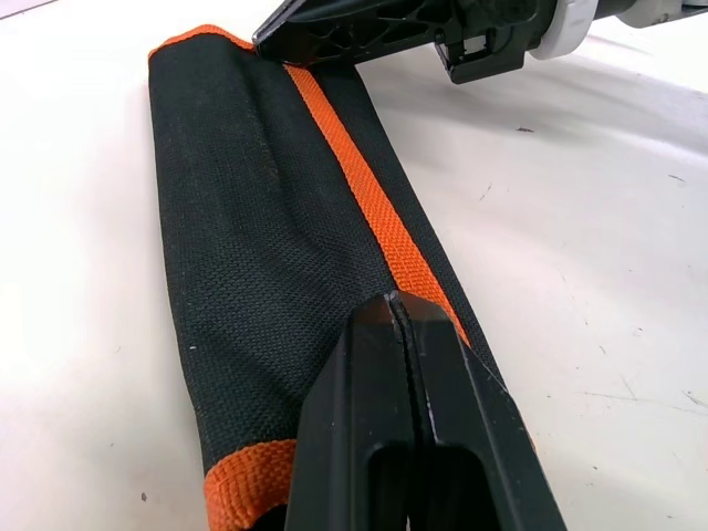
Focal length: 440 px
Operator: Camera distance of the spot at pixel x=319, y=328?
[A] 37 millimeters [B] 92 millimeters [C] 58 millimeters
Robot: [B]
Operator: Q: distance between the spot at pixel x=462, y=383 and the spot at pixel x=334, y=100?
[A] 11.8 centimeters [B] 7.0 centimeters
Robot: [A]
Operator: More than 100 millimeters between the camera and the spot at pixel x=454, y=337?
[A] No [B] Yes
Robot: [A]
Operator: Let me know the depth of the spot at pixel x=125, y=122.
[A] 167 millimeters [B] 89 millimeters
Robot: [A]
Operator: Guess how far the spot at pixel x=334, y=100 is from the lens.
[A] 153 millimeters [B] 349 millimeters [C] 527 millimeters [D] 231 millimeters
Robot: [A]
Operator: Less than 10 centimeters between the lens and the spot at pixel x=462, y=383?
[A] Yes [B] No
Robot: [A]
